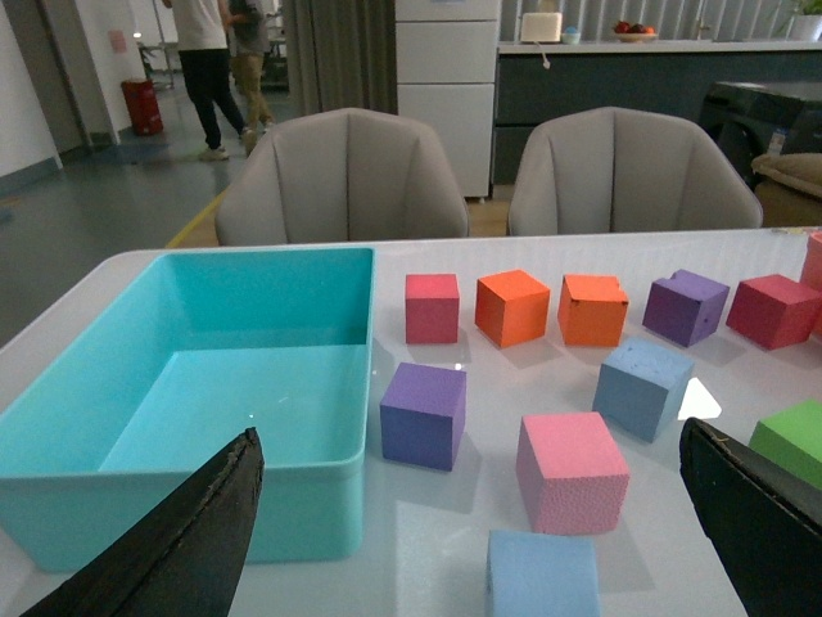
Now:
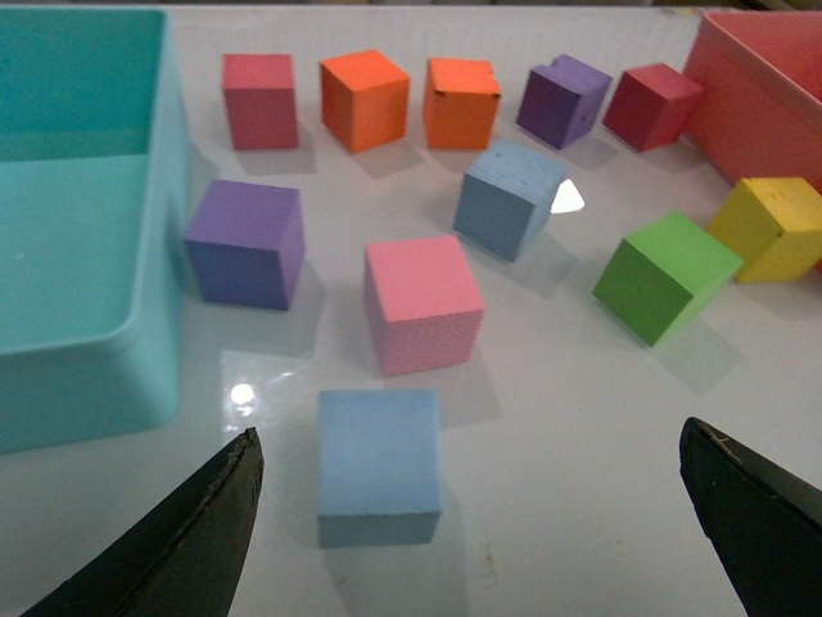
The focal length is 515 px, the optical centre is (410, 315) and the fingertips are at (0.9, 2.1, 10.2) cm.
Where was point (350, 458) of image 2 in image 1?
[519, 590]
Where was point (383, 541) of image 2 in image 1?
out of view
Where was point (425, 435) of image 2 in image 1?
[586, 577]
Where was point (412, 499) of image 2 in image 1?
out of view
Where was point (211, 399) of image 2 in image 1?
[386, 540]
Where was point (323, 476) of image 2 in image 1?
[495, 602]
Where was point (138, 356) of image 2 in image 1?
[353, 487]
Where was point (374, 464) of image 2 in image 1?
[542, 595]
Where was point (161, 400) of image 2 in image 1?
[355, 532]
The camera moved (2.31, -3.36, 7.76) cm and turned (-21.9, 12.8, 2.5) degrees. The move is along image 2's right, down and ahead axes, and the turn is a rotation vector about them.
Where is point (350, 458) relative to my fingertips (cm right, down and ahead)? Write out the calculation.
Match in image 1: (519, 590)
Lens distortion: small
Corrected for the turn = (519, 590) rotated by (21.9, -12.8, -2.5) degrees = (402, 365)
Shift in y = 365 - 458 = -93 px
Pixels from centre = 365 - 315 = 50 px
Depth = (focal length · move down - pixels from centre · move ahead) / shift = (515 · (-3.36) - 50 · 7.76) / (-93) = (-1730.4 - 388) / (-93) = -2118.4 / (-93) = 22.8 cm
Right of the camera = (x - centre x) · depth / focal length = (350 - 410) · 22.8 / 515 = -2.7 cm
Down from the camera = (y - centre y) · depth / focal length = (458 - 315) · 22.8 / 515 = 6.3 cm
Offset = (right, down, depth) - fingertips = (-2.7, 6.3, 22.8) - (0.9, 2.1, 10.2) = (-3.6, 4.2, 12.6) cm
Between the fingers? no
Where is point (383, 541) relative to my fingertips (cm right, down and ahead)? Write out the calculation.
Match in image 1: out of view, so can't triangulate
Depth ≈ 25.7 cm
Right of the camera = (x - centre x) · depth / focal length = (383 - 410) · 25.7 / 515 = -1.3 cm
Down from the camera = (y - centre y) · depth / focal length = (541 - 315) · 25.7 / 515 = 11.3 cm
Offset = (right, down, depth) - fingertips = (-1.3, 11.3, 25.7) - (0.9, 2.1, 10.2) = (-2.2, 9.2, 15.5) cm
Between the fingers? no
